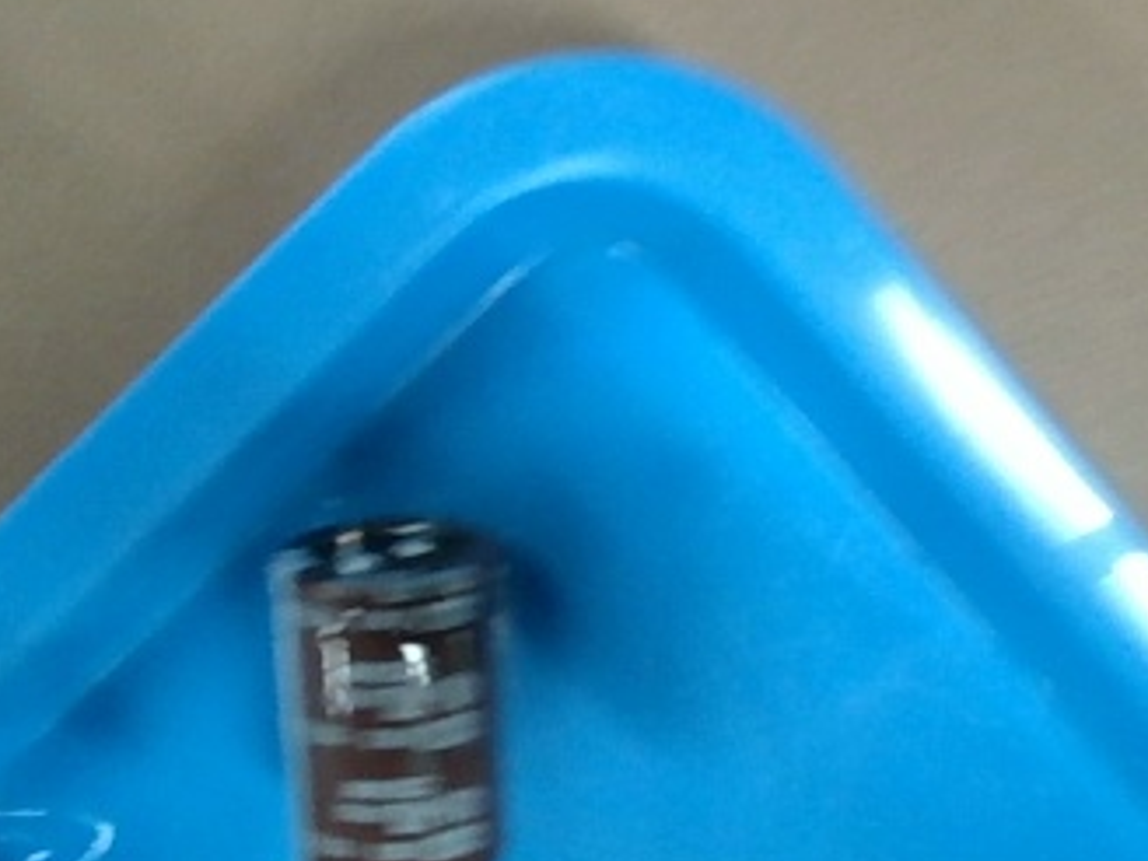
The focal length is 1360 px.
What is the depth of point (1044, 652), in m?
0.197
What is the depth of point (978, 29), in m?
0.180
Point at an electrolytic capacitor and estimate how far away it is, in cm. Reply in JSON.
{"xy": [383, 603], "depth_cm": 16.3}
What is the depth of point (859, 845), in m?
0.210
